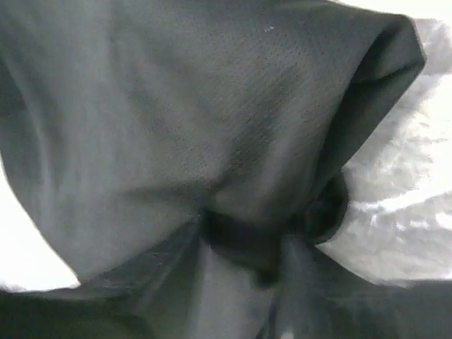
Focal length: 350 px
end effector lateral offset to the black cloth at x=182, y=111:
2.2 cm left
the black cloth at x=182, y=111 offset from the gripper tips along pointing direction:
2.3 cm
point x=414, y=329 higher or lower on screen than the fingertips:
lower
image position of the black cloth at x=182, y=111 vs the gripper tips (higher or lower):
higher
